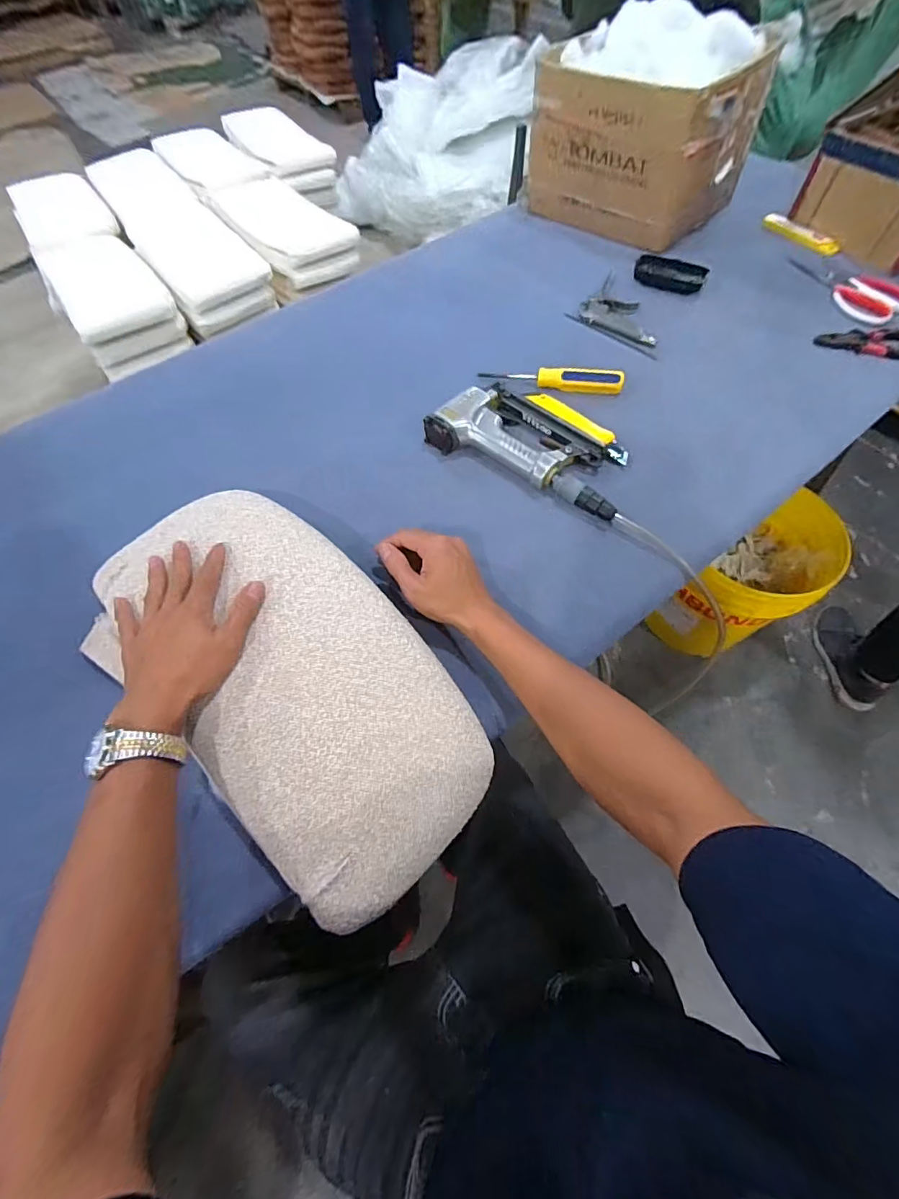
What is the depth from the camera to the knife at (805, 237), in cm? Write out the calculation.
Edge pixels: (763, 217), (838, 253)
Physical size parallel to the image plane ≈ 14.1 cm
Size in pixels = sqrt((838 - 763)^2 + (253 - 217)^2) = 83 px
Focal length ≈ 460 px
Distance from the camera = focal length * physical size / size in pixels = 460 * 14.1 / 83 = 78.1 cm
